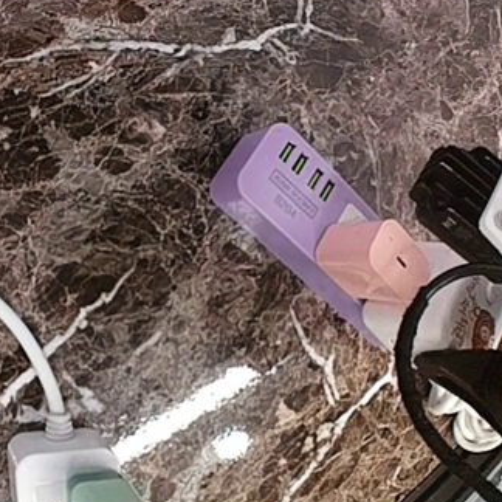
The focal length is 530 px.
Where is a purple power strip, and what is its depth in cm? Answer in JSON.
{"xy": [276, 186], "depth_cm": 26.1}
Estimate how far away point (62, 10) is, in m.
0.246
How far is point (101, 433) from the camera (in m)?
0.260
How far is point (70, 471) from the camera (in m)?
0.222
